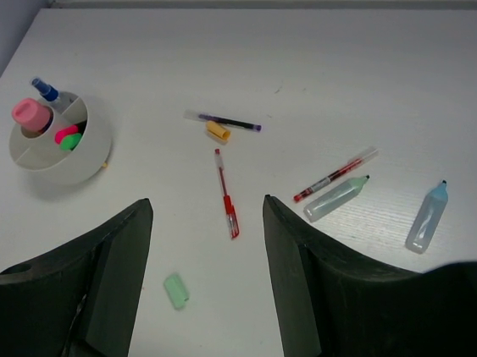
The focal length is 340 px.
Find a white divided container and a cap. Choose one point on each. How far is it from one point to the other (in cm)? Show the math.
White divided container: pixel (36, 155), depth ≈ 52.7 cm
Cap: pixel (33, 116), depth ≈ 47.9 cm
Gap in the image plane ≈ 5.9 cm
Depth gap = 52.7 − 47.9 = 4.8 cm
Distance = √(gap in the image plane² + depth gap²) = √(5.9² + 4.8²) = 7.6 cm
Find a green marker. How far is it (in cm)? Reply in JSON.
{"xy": [70, 141], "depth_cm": 48.7}
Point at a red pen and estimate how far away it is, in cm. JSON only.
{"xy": [229, 207], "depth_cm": 50.3}
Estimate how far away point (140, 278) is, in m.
0.12
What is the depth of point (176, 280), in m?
0.47
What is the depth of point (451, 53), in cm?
52.6
